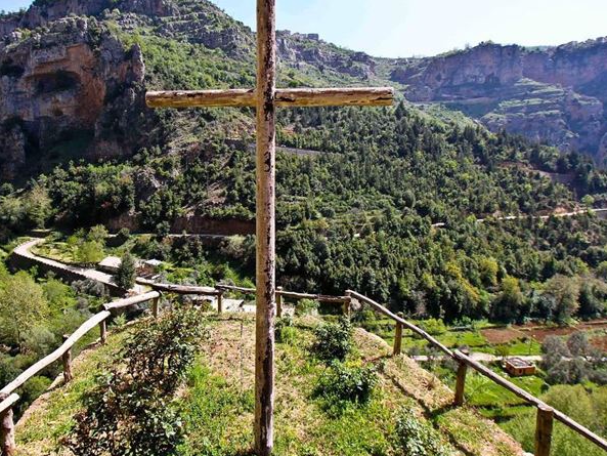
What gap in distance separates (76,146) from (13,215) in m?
16.7

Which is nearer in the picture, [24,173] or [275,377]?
[275,377]

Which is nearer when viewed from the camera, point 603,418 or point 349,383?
point 349,383

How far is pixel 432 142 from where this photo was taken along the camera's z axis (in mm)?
61794

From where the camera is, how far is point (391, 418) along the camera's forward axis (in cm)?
543

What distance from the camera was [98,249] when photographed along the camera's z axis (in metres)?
36.7

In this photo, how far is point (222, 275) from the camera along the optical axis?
35154 millimetres

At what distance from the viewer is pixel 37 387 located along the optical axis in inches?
623

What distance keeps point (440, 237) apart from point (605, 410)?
2594 centimetres

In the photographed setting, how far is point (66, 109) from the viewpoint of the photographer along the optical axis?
57.1 meters

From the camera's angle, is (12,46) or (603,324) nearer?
(603,324)

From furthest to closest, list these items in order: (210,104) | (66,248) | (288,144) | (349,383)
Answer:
(288,144), (66,248), (349,383), (210,104)

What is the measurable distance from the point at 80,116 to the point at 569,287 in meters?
72.3

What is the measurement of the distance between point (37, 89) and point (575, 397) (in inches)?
2942

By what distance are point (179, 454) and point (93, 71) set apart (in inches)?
2569

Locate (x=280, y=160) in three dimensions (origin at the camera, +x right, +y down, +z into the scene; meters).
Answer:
(-2.96, -8.50, 46.55)

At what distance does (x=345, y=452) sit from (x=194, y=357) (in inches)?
115

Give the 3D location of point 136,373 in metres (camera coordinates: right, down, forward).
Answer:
(-2.13, 1.85, 4.63)

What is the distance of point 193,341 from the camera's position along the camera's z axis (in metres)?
5.85

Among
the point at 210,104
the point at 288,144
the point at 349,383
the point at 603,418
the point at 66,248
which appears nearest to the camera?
the point at 210,104

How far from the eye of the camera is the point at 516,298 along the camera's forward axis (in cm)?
4289

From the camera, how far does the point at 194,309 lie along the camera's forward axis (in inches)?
249

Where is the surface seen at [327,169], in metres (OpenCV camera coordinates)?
(2.95, -7.74, 49.52)
